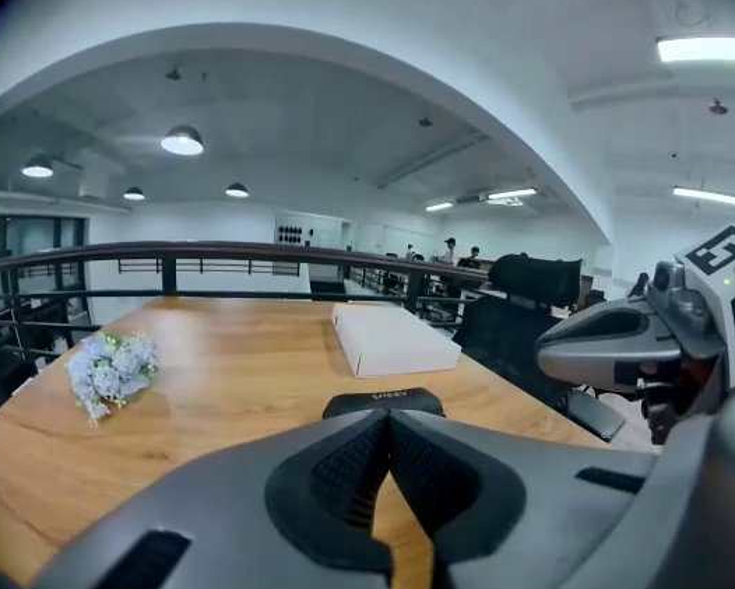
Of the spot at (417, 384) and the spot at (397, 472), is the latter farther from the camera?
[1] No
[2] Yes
1
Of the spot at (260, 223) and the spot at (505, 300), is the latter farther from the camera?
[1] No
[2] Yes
1
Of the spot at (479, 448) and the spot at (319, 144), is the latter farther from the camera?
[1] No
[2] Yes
2
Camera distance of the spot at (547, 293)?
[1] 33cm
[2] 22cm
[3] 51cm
3
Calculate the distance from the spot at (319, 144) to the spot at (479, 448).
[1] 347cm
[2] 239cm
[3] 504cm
3
